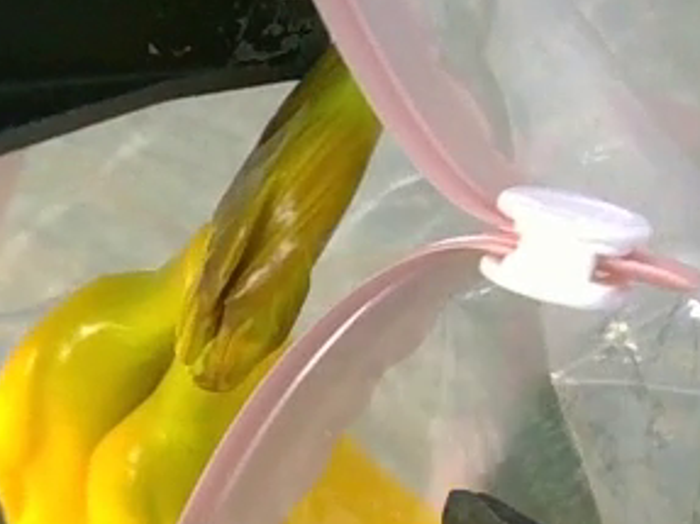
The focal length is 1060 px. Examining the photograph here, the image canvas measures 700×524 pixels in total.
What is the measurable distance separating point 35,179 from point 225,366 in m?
0.471

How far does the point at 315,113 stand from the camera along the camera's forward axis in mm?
160

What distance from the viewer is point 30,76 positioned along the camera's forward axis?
0.478 feet

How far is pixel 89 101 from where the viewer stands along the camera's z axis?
0.496ft

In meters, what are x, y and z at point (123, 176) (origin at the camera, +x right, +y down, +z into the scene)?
(-0.122, -0.046, 0.565)

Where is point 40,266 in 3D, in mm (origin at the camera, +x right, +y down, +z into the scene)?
(-173, 2, 576)

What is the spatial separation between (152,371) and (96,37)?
0.054 metres

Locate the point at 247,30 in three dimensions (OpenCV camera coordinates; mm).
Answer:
(-16, -34, 163)

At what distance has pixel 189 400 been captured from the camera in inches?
6.42

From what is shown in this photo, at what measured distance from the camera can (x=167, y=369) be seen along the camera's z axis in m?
0.169

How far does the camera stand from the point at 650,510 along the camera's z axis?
38.8 cm

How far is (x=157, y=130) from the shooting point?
563mm

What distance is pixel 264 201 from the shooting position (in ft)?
0.516

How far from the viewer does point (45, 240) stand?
1.906ft

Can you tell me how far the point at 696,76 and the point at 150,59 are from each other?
323mm
